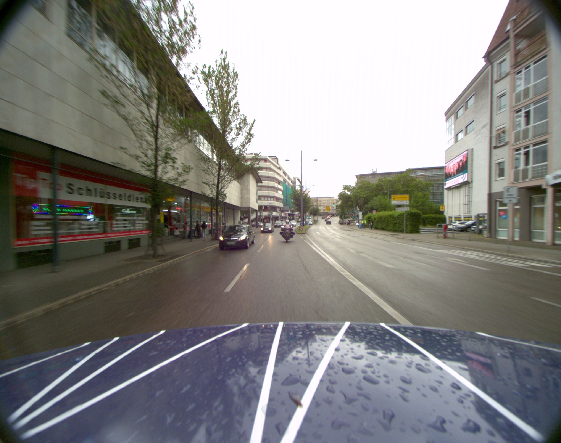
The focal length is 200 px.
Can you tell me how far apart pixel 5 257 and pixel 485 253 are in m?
20.9

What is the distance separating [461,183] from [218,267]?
4627cm

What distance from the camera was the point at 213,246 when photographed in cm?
1293

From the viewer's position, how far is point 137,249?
36.8ft

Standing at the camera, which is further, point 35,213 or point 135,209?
point 135,209

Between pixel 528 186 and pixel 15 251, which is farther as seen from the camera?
pixel 528 186

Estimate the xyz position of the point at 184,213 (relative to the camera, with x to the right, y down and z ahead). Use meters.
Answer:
(-8.27, -0.85, 16.78)

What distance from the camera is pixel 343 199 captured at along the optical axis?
71.8 meters

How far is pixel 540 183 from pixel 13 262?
26.3m

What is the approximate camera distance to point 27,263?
6444 mm

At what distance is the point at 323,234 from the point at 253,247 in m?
15.1

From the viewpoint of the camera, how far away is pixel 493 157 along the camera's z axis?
16.9 m

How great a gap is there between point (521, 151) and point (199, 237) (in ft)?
82.5

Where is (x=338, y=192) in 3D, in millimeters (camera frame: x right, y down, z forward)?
(22242, -12170, 77453)

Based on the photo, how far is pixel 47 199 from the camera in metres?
6.98

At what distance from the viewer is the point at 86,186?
836cm

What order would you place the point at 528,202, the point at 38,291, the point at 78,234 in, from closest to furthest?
the point at 38,291
the point at 78,234
the point at 528,202

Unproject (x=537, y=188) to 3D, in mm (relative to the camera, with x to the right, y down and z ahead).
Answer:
(17495, -2388, 13463)

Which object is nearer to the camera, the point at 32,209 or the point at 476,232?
the point at 32,209

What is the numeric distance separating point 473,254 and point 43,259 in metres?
20.4

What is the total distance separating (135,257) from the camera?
9.15 meters

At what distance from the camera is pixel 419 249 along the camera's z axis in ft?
42.5

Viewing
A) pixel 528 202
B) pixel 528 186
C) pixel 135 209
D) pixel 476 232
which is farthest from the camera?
pixel 476 232
